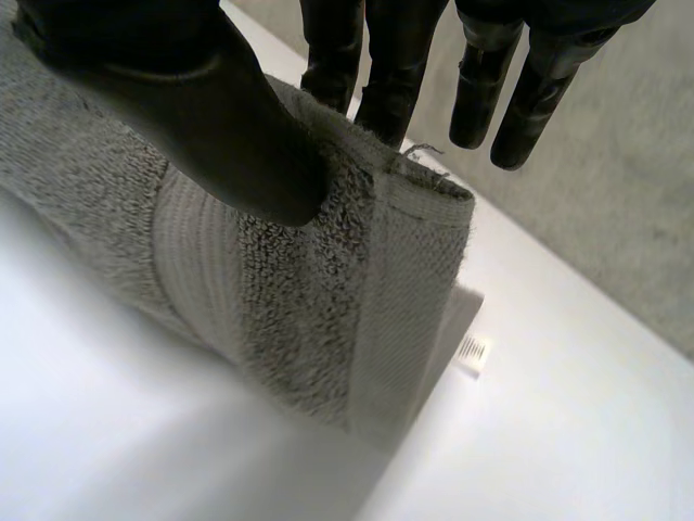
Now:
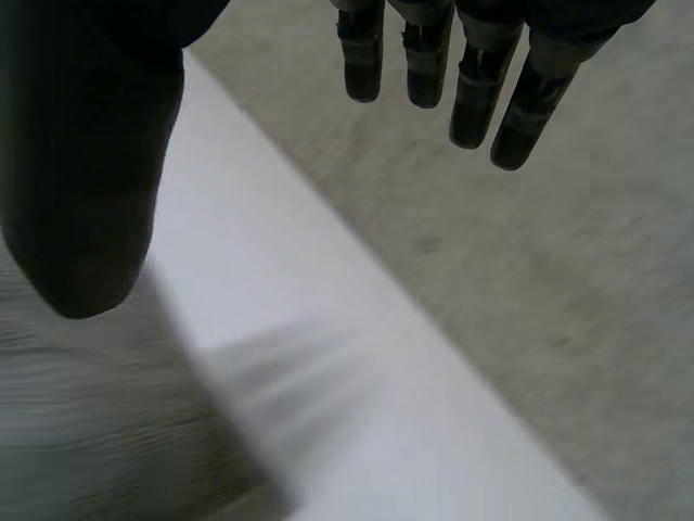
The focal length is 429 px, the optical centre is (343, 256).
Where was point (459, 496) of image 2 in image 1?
[578, 354]
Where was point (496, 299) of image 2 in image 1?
[589, 205]
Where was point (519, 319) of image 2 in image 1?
[614, 220]
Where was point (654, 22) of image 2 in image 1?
out of view
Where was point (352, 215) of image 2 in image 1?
[444, 155]
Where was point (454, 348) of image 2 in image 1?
[555, 256]
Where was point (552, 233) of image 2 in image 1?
[638, 135]
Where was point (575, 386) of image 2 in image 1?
[676, 272]
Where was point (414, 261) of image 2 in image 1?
[507, 185]
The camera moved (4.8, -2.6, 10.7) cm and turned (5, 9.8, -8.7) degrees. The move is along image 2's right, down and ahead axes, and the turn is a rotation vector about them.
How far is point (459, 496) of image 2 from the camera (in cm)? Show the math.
Match in image 1: (578, 354)
Lens distortion: small
With the camera's turn undone = (578, 354) rotated by (-5, -9.8, 8.7) degrees = (476, 414)
Shift in y = 414 - 496 = -82 px
Pixels from centre = 414 - 256 = 158 px
Depth = (focal length * move down - pixels from centre * move ahead) / shift = (429 * (-2.6) - 158 * 10.7) / (-82) = (-1115.4 - 1690.6) / (-82) = -2806 / (-82) = 34.2 cm
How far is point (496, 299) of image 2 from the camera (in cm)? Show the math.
Match in image 1: (589, 205)
Lens distortion: small
With the camera's turn undone = (589, 205) rotated by (-5, -9.8, 8.7) degrees = (501, 275)
Shift in y = 275 - 299 = -24 px
Pixels from centre = 275 - 256 = 19 px
Depth = (focal length * move down - pixels from centre * move ahead) / shift = (429 * (-2.6) - 19 * 10.7) / (-24) = (-1115.4 - 203.3) / (-24) = -1318.7 / (-24) = 54.9 cm
